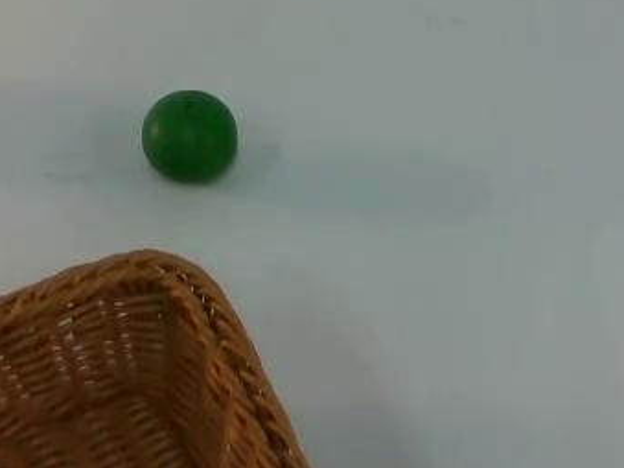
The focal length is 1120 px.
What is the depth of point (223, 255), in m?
0.518
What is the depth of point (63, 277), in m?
0.430
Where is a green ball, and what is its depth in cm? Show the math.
Pixel: (192, 131)
Edge pixels: (142, 136), (236, 136)
Span in the image = 236 - 142 = 94 px
Physical span ~ 4.3 cm
Depth = focal length * physical span / span in the image = 1120 * 4.3 / 94 = 51.2 cm
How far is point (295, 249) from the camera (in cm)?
52.0
